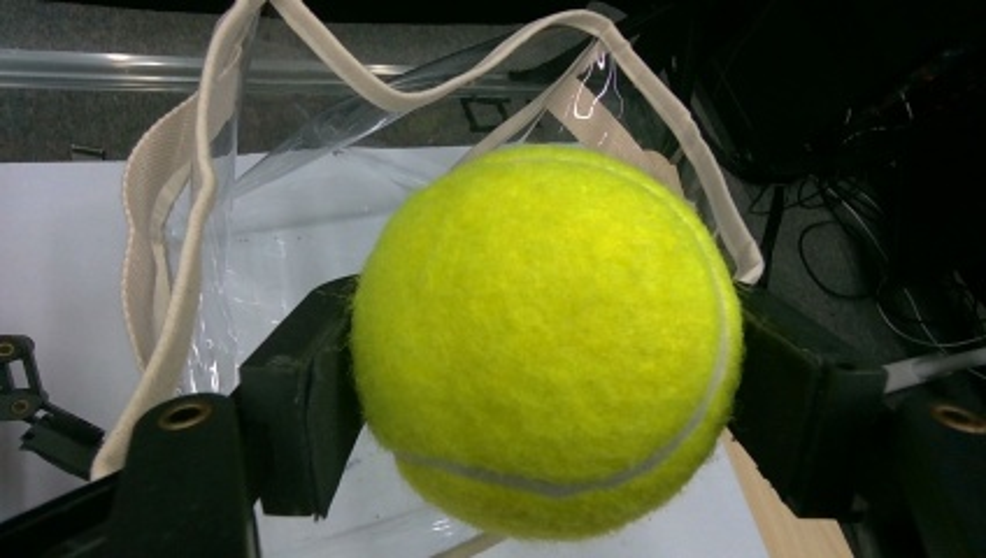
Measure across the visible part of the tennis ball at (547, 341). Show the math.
True span ≈ 6.1 cm
Edges: (352, 341), (742, 341)
Span in the image = 742 - 352 = 390 px
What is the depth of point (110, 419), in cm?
27.9
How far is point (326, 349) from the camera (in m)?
0.073
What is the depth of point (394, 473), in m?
0.312
